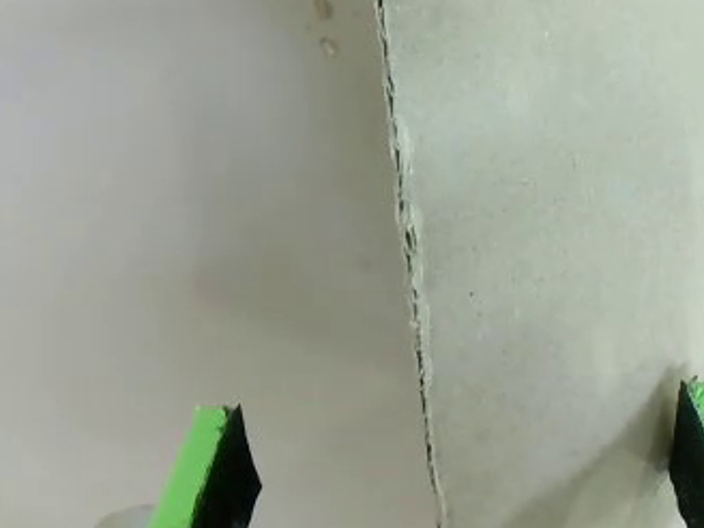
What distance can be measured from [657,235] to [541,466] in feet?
0.147

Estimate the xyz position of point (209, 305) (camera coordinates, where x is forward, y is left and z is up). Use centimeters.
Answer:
(28.3, 5.2, -1.6)

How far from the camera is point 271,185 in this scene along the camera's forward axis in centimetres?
27.3

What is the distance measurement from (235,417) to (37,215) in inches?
6.76

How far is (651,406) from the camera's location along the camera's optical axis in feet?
0.441

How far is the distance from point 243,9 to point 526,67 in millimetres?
170

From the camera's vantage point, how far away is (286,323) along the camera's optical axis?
11.22 inches

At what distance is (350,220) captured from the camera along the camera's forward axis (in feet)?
0.907

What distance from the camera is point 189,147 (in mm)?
269

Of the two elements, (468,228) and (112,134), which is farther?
(112,134)

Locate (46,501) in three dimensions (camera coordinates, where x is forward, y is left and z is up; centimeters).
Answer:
(30.3, 12.9, -10.2)

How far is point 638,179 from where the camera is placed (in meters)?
0.125

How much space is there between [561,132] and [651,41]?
26mm

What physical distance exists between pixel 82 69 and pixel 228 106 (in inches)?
2.19

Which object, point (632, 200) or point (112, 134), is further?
point (112, 134)

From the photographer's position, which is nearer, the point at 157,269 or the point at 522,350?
the point at 522,350

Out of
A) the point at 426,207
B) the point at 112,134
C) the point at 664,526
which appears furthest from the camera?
the point at 112,134

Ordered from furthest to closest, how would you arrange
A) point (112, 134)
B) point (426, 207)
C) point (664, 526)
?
point (112, 134) > point (664, 526) > point (426, 207)

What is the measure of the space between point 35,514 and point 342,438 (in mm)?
138

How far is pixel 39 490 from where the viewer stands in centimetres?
30.1

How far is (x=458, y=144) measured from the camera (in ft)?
0.360

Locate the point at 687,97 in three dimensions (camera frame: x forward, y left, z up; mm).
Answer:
(127, -60, 29)

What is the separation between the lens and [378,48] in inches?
10.32
